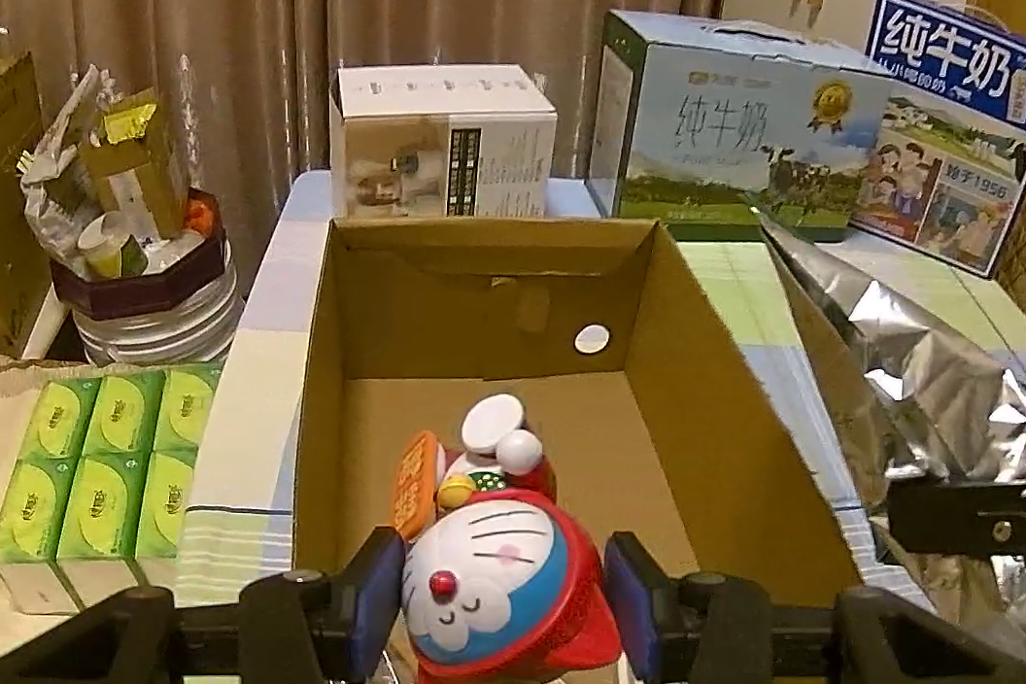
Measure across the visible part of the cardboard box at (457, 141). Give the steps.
Actual size: about 18.9 cm
Edge pixels: (330, 141), (553, 141)
Apparent size = 553 - 330 = 223 px
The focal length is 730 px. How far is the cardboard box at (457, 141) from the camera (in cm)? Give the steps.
Depth = focal length * actual size / apparent size = 730 * 18.9 / 223 = 61.9 cm
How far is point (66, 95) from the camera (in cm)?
136.8
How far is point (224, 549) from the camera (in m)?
0.394
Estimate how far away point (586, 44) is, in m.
1.458
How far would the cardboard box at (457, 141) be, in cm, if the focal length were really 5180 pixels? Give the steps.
Depth = focal length * actual size / apparent size = 5180 * 18.9 / 223 = 439.0 cm
